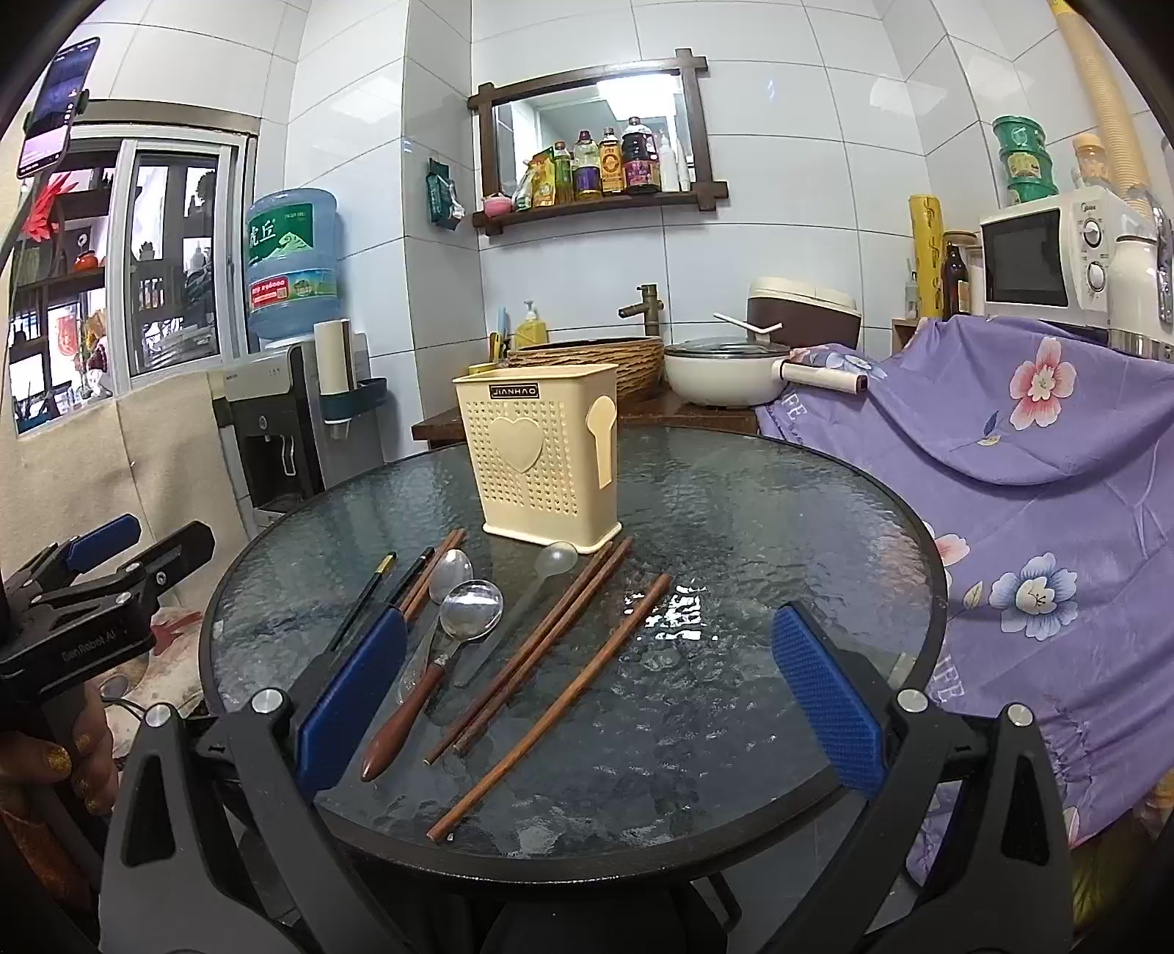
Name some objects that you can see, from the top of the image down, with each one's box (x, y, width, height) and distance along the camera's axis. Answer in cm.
wood framed mirror: [468, 48, 261, 187], 115.4 cm
blue water bottle: [246, 188, 95, 153], 83.8 cm
brown wicker basket: [506, 337, 157, 62], 98.1 cm
white electric pot: [664, 338, 126, 70], 85.7 cm
beige plastic utensil holder: [453, 363, 168, 190], 37.7 cm
wooden chopstick: [403, 528, 64, 96], 33.3 cm
wooden chopstick: [453, 537, 179, 218], 20.0 cm
grey spoon: [453, 542, 125, 146], 36.7 cm
grey spoon: [395, 548, 79, 156], 34.8 cm
wooden chopstick: [427, 574, 244, 268], 14.8 cm

